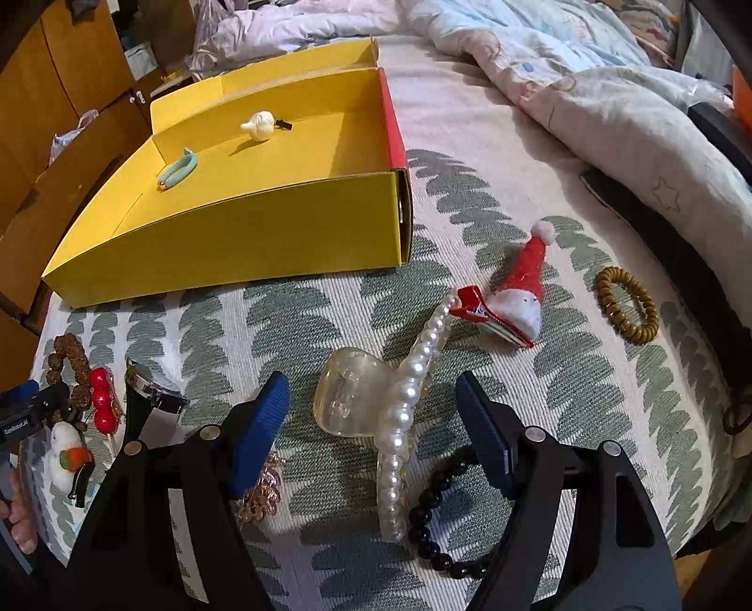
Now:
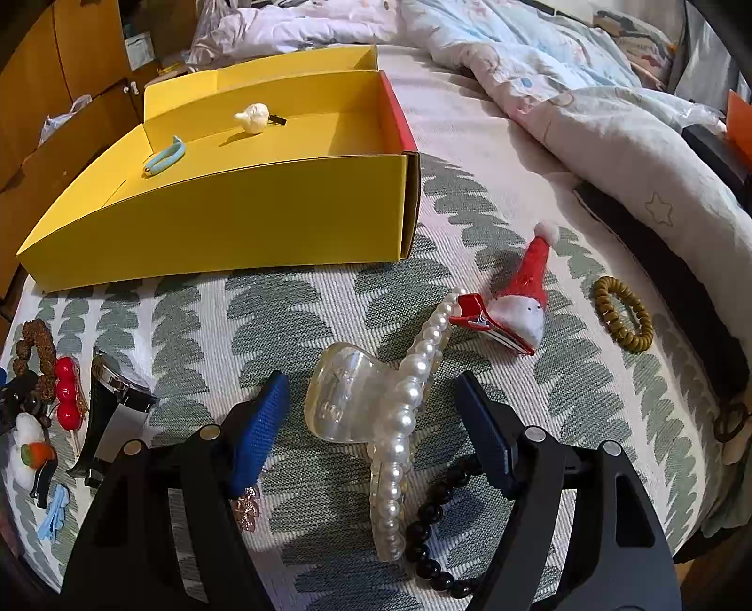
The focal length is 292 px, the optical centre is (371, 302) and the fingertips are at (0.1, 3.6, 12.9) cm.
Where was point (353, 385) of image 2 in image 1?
[358, 385]
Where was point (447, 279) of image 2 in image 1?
[448, 279]
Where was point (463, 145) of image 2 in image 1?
[466, 138]
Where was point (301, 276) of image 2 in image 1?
[311, 283]
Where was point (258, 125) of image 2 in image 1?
[264, 132]
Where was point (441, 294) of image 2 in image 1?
[442, 294]
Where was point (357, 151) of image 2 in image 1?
[352, 169]
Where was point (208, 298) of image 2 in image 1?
[229, 307]
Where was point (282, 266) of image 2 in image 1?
[294, 275]
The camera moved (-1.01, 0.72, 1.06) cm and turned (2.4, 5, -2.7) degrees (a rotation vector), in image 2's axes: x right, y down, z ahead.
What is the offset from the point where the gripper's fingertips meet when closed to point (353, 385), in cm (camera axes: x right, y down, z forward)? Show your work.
In image 1: (358, 385)
Lens distortion: small
With the camera's turn undone = (358, 385) rotated by (-2.4, -5, 2.7) degrees = (328, 398)
Shift in x = 328 - 353 = -25 px
Pixels from centre = 328 - 371 = -43 px
Depth = (focal length * move right - pixels from centre * move ahead) / shift = (292 * (-1.01) - (-43) * 1.06) / (-25) = (-294.92 - (-45.58)) / (-25) = -249.34 / (-25) = 10.0 cm
Right of the camera ~ -0.6 cm
Down from the camera ~ 3.0 cm
Offset = (right, down, depth) - fingertips = (-0.6, 3.0, 10.0) - (0.1, 3.6, 12.9) = (-0.7, -0.6, -2.9) cm
Between the fingers? maybe
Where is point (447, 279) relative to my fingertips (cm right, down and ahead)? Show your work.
In image 1: (448, 279)
Lens distortion: small
With the camera's turn undone = (448, 279) rotated by (-2.4, -5, 2.7) degrees = (422, 295)
Shift in x = 422 - 447 = -25 px
Pixels from centre = 422 - 371 = 51 px
Depth = (focal length * move right - pixels from centre * move ahead) / shift = (292 * (-1.01) - 51 * 1.06) / (-25) = (-294.92 - 54.06) / (-25) = -348.98 / (-25) = 14.0 cm
Right of the camera ~ 3.8 cm
Down from the camera ~ -1.1 cm
Offset = (right, down, depth) - fingertips = (3.8, -1.1, 14.0) - (0.1, 3.6, 12.9) = (3.7, -4.7, 1.1) cm
Between the fingers? no
